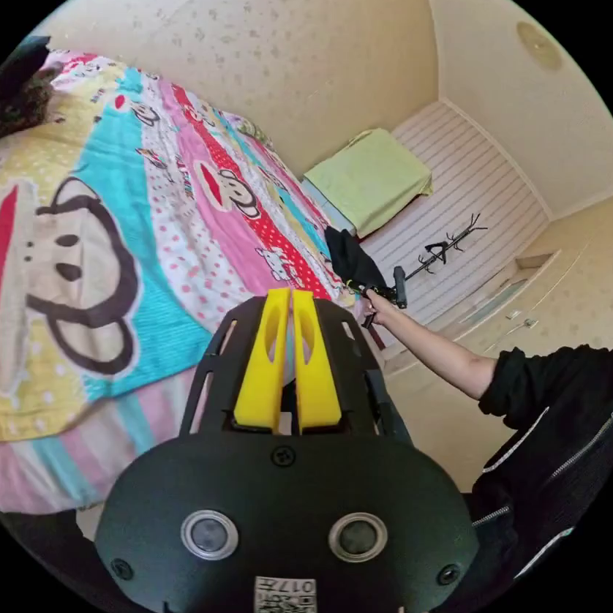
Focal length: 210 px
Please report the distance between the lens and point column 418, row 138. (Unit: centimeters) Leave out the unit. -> 207.2
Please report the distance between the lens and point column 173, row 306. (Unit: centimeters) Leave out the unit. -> 16.7
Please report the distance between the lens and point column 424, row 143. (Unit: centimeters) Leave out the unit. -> 206.6
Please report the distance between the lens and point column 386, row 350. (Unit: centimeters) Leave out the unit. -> 304.3
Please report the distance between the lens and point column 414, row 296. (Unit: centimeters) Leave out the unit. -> 266.1
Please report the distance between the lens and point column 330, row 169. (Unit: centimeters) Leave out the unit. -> 221.2
